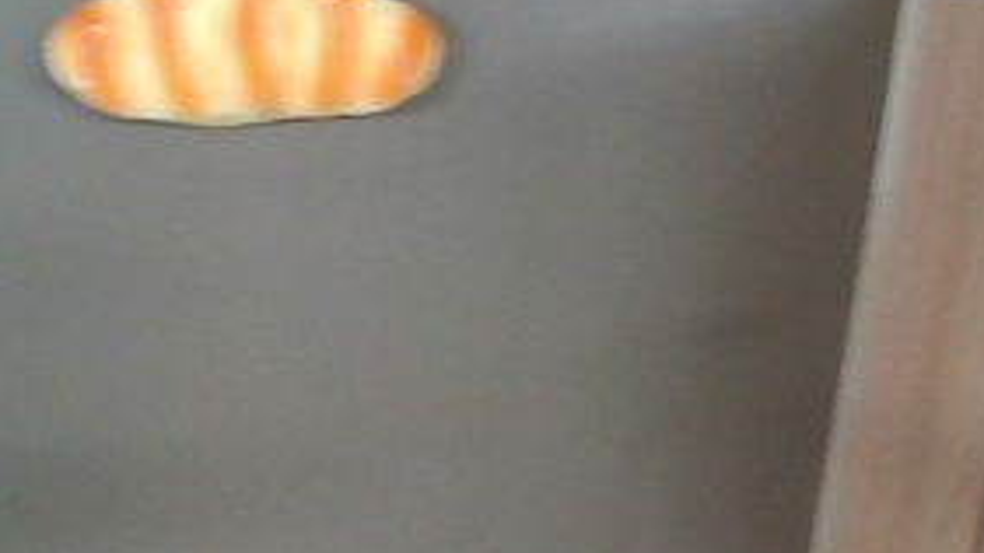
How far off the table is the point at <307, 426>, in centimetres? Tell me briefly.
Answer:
Its height is 0.0 cm.
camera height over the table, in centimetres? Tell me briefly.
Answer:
It's 52.6 cm up.
